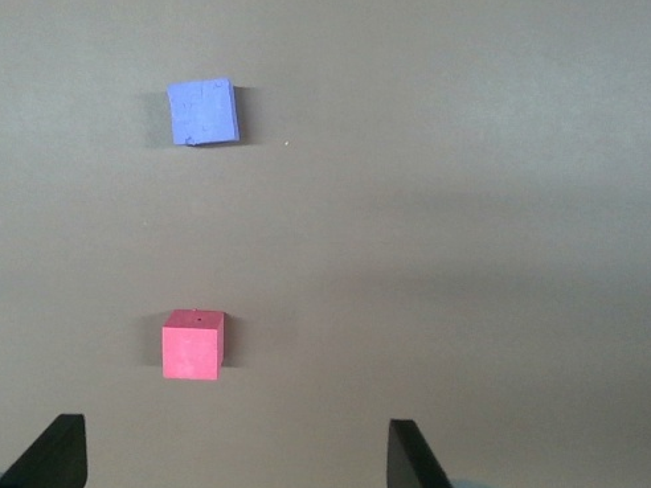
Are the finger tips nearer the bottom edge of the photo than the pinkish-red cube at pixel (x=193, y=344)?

Yes.

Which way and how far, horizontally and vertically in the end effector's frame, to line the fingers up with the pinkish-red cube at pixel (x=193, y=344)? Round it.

It's 7 cm to the left and 7 cm down in the gripper's frame.

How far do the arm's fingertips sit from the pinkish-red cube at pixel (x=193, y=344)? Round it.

Estimated at 40 cm.

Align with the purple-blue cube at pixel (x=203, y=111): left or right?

My answer: left.

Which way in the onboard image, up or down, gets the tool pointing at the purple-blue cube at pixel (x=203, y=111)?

Move the hand up.

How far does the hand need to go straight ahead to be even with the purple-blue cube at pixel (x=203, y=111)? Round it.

Still 35 cm.

